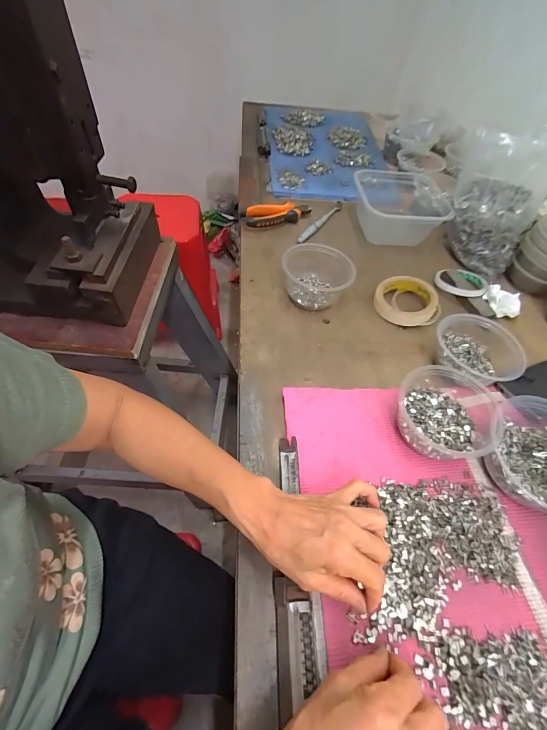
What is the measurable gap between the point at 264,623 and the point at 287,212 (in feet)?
2.14

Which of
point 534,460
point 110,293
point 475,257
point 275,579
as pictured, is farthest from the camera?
point 475,257

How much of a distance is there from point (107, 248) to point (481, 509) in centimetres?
60.2

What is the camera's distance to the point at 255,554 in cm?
34.3

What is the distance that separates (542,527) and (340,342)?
325mm

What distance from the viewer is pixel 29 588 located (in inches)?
9.55

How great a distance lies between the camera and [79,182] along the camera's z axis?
43.8 cm

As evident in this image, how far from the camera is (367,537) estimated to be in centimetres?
29.1

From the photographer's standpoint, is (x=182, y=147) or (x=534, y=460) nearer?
(x=534, y=460)

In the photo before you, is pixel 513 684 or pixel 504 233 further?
pixel 504 233

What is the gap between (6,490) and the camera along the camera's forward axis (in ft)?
0.78

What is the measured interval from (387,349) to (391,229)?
266 mm

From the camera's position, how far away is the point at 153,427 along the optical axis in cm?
34.6

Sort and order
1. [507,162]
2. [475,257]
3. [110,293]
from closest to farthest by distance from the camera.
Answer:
[110,293] < [507,162] < [475,257]

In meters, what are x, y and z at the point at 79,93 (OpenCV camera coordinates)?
(-0.237, -0.333, 0.405)

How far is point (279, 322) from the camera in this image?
1.725 feet

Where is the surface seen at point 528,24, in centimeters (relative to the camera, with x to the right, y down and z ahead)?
(57.4, -76.5, 74.3)

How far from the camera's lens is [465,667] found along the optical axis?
0.939ft

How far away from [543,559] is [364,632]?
0.21 m

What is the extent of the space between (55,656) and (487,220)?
0.86m

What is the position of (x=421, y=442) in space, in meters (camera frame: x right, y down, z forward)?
(0.174, 0.091, 0.389)

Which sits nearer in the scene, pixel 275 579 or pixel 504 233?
pixel 275 579

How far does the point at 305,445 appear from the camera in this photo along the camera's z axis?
1.316ft
